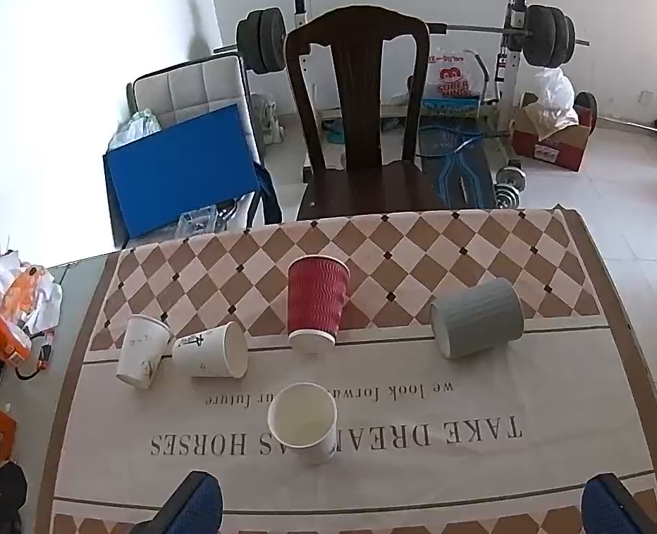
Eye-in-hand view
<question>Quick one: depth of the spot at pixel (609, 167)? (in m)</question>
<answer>2.01 metres</answer>
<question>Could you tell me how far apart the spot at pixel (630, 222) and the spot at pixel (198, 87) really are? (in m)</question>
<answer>1.91 metres</answer>
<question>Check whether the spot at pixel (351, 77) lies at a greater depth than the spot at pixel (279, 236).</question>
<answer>yes</answer>
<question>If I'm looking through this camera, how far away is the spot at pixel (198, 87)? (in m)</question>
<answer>1.34 metres</answer>
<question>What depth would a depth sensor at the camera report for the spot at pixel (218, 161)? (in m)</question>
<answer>1.30 metres</answer>
